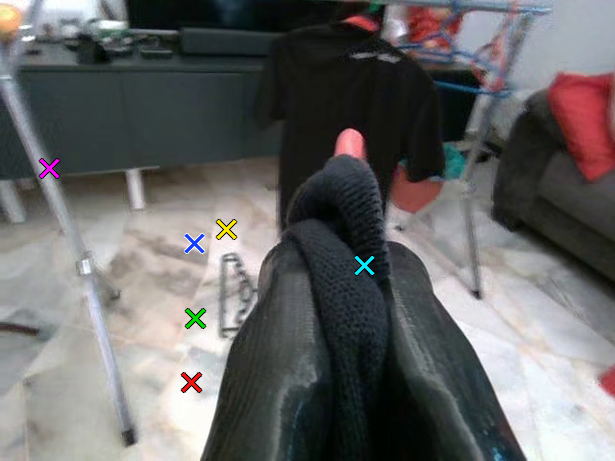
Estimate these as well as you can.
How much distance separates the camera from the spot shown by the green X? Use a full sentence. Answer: The distance between the lens and the spot shown by the green X is 1078 mm.
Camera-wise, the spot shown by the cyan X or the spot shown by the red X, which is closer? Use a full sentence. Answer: Weighing the spot shown by the cyan X against the spot shown by the red X for camera distance, the nearer is the spot shown by the cyan X.
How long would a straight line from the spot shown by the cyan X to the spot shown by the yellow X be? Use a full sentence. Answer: The 3D distance between the spot shown by the cyan X and the spot shown by the yellow X comes to 1404 mm.
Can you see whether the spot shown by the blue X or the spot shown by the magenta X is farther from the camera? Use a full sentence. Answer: Of the two, the spot shown by the blue X and the spot shown by the magenta X, the farther is the spot shown by the blue X.
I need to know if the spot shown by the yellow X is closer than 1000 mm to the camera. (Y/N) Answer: N
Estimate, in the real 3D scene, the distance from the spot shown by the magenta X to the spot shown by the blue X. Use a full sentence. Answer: The distance separating the spot shown by the magenta X and the spot shown by the blue X is roughly 714 mm.
